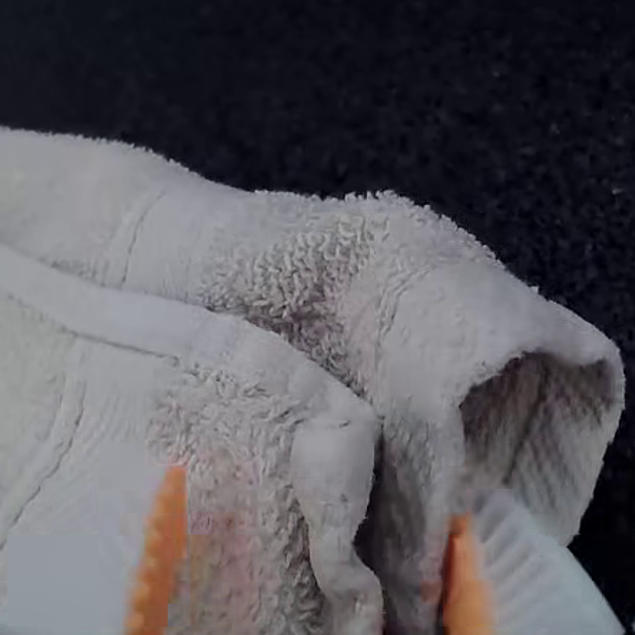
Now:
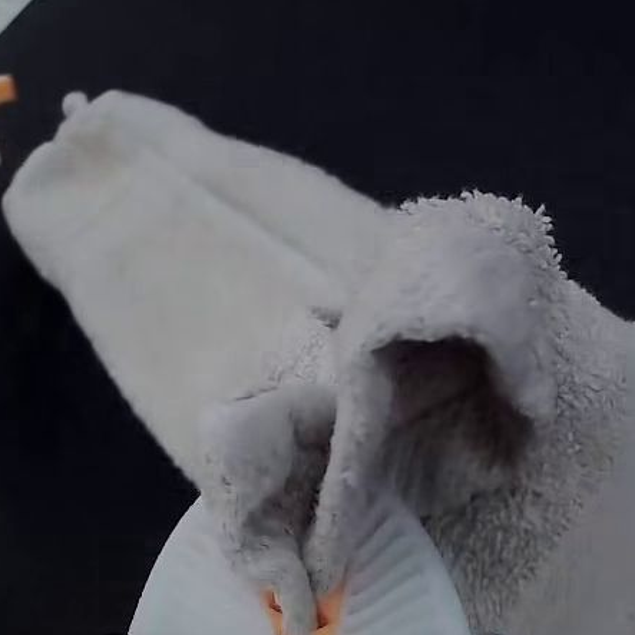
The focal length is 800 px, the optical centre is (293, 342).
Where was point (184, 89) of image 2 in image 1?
out of view
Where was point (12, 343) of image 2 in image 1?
out of view
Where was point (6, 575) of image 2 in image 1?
out of view
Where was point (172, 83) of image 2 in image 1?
out of view
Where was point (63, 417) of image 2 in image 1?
out of view
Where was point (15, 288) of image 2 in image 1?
out of view
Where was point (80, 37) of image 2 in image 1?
out of view
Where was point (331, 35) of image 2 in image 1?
out of view
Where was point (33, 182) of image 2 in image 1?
out of view
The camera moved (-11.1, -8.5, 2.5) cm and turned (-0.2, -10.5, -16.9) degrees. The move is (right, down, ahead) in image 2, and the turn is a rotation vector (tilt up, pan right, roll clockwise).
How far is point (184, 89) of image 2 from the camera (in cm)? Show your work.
Same point in image 1: out of view, so can't triangulate
Estimated depth ~ 35.9 cm
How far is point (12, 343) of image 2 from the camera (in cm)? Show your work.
Same point in image 1: out of view, so can't triangulate
Estimated depth ~ 33.8 cm
